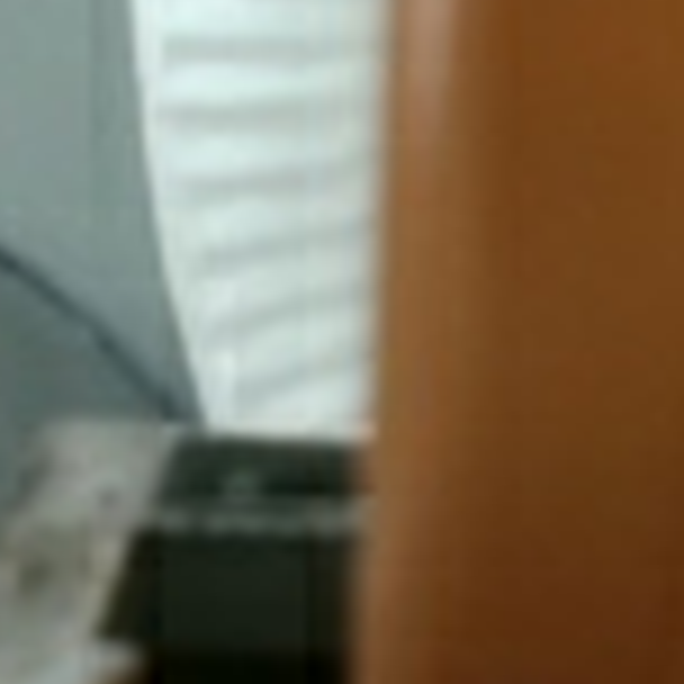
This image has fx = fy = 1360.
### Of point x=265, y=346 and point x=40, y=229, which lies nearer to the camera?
point x=265, y=346

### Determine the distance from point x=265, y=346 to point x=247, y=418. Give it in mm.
9

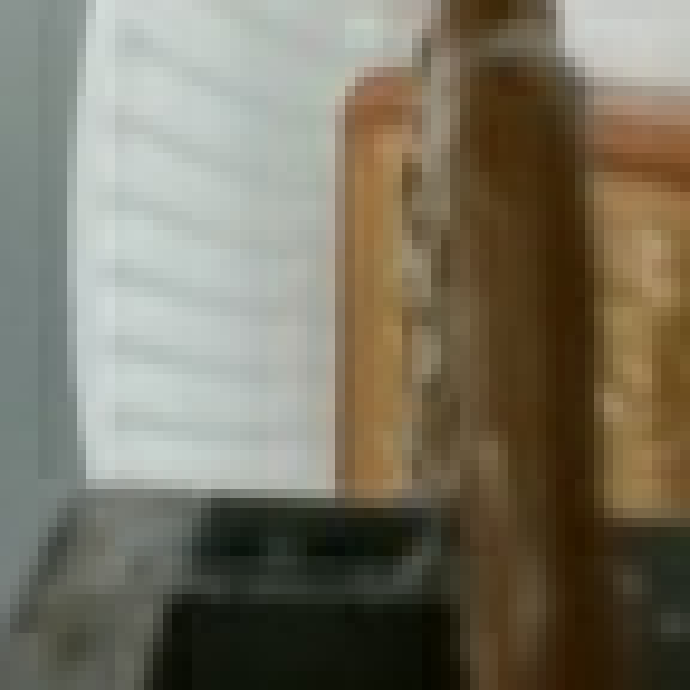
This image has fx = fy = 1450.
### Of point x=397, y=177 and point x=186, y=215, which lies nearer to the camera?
point x=397, y=177

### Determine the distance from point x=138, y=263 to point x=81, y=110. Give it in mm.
18

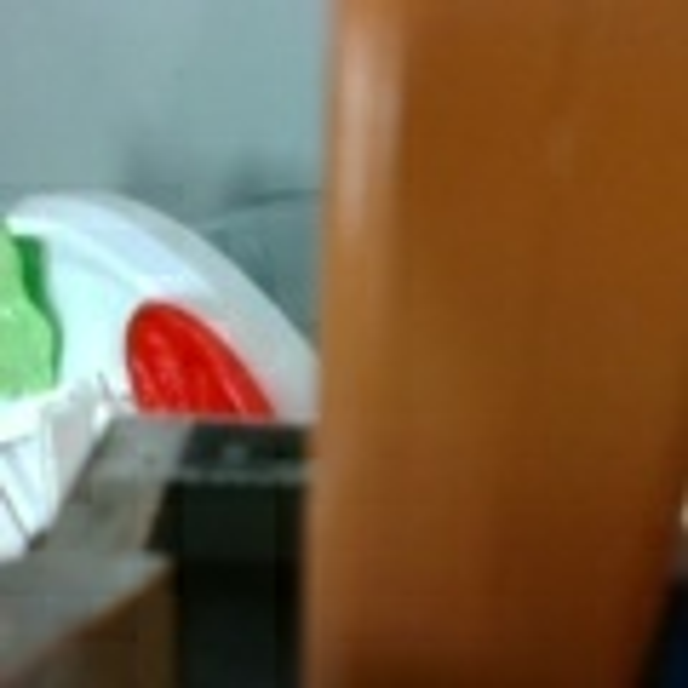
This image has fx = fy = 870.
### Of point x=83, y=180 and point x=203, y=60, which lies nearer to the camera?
point x=203, y=60

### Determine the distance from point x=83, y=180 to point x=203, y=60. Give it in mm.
100

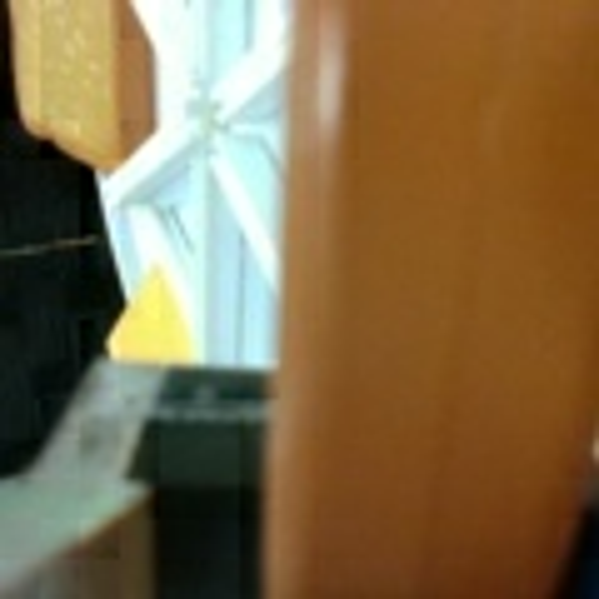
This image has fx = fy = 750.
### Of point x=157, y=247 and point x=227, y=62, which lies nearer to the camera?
point x=227, y=62

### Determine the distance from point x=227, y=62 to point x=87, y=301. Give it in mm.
571

